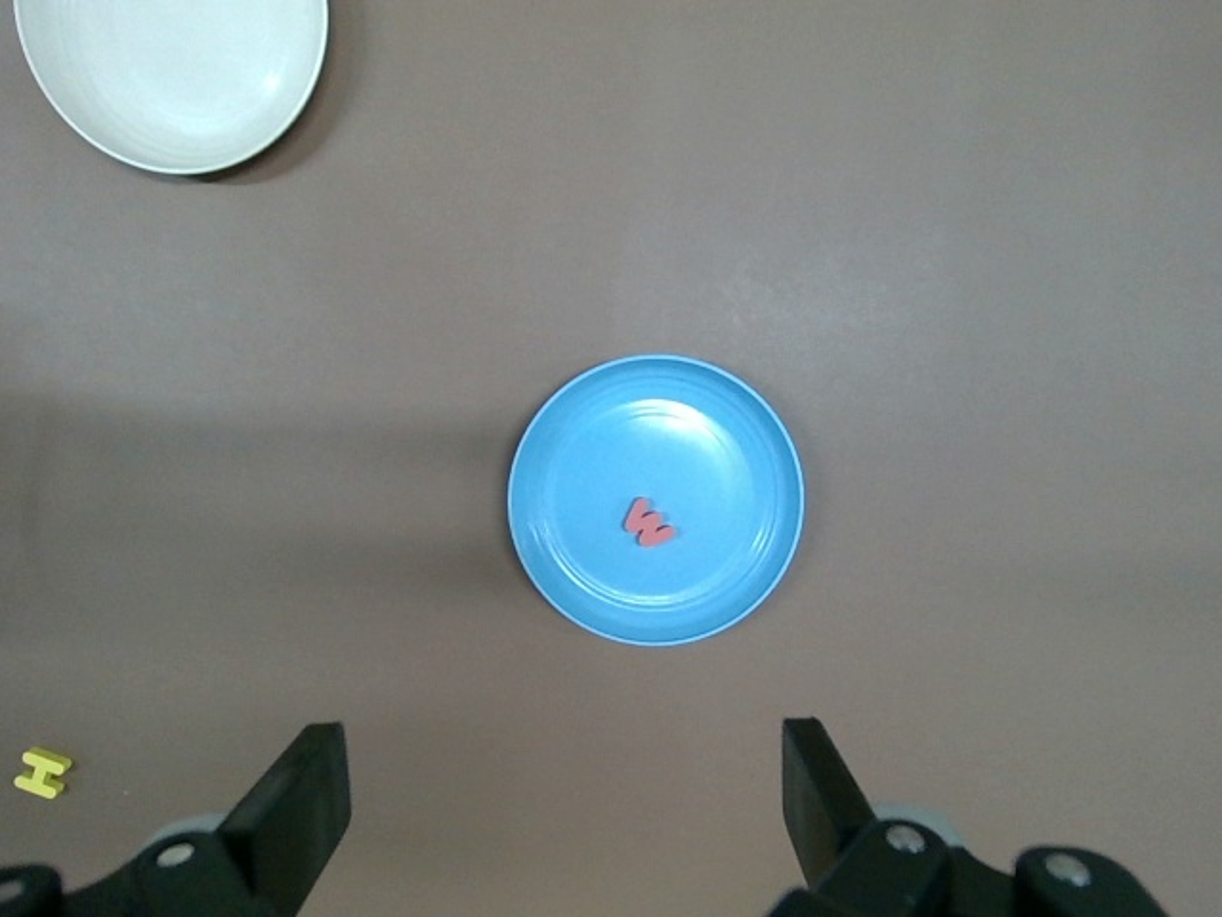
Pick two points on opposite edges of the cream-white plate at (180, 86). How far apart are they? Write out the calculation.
Real size ≈ 17.7 cm
Edge pixels: (41, 86), (314, 86)
Apparent size = 314 − 41 = 273 px
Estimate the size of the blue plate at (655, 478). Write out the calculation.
Real size ≈ 19.7 cm
Edge pixels: (508, 500), (802, 500)
Apparent size = 802 − 508 = 294 px
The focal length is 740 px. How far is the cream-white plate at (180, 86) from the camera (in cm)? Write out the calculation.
Distance from the camera = focal length × real size / apparent size = 740 × 17.7 / 273 = 48.0 cm
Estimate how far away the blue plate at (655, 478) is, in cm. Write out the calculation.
Distance from the camera = focal length × real size / apparent size = 740 × 19.7 / 294 = 49.6 cm
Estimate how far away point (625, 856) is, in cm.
55.1
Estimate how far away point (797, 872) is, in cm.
54.9
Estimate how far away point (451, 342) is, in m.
0.51
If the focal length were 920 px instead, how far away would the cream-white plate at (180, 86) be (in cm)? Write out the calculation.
Distance from the camera = focal length × real size / apparent size = 920 × 17.7 / 273 = 59.6 cm
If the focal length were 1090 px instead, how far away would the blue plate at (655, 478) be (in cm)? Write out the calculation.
Distance from the camera = focal length × real size / apparent size = 1090 × 19.7 / 294 = 73.0 cm
